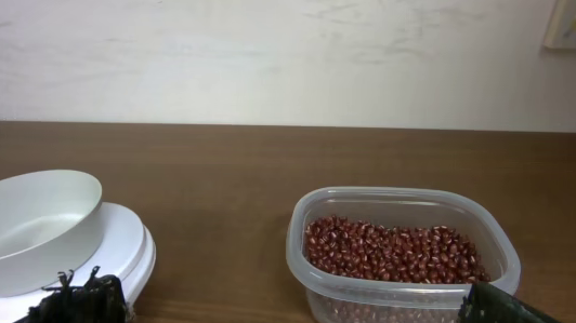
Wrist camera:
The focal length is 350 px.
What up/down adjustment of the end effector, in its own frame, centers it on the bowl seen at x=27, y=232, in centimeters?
Move 11 cm down.
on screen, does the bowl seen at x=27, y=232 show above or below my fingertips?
In the image, the bowl seen at x=27, y=232 is above the fingertips.
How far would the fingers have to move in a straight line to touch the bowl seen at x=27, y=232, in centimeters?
The bowl seen at x=27, y=232 is 33 cm away.
